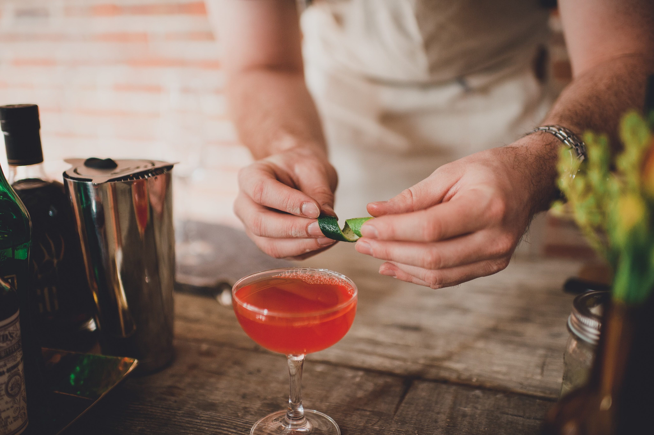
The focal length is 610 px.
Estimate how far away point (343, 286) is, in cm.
53.3
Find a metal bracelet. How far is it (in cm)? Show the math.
Position in the image: (565, 138)
Edges: (538, 127), (585, 150)
Size in pixels = sqrt((585 - 538)^2 + (150 - 127)^2) = 52 px
Actual size ≈ 4.8 cm
Depth = focal length * actual size / size in pixels = 610 * 4.8 / 52 = 56.3 cm
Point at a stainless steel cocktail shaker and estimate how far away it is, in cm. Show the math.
Position in the image: (128, 252)
Edges: (112, 160), (146, 372)
Size in pixels = sqrt((146 - 112)^2 + (372 - 160)^2) = 215 px
Actual size ≈ 18.8 cm
Depth = focal length * actual size / size in pixels = 610 * 18.8 / 215 = 53.3 cm
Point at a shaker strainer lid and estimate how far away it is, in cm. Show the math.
Position in the image: (113, 169)
Edges: (63, 173), (172, 166)
Size in pixels = sqrt((172 - 63)^2 + (173 - 166)^2) = 109 px
Actual size ≈ 9.5 cm
Depth = focal length * actual size / size in pixels = 610 * 9.5 / 109 = 53.2 cm
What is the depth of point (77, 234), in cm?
52.7
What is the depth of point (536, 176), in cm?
51.7
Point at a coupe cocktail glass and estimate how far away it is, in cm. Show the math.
Position in the image: (295, 332)
Edges: (294, 269), (295, 433)
Size in pixels = sqrt((295 - 294)^2 + (433 - 269)^2) = 164 px
Actual size ≈ 13.3 cm
Depth = focal length * actual size / size in pixels = 610 * 13.3 / 164 = 49.5 cm
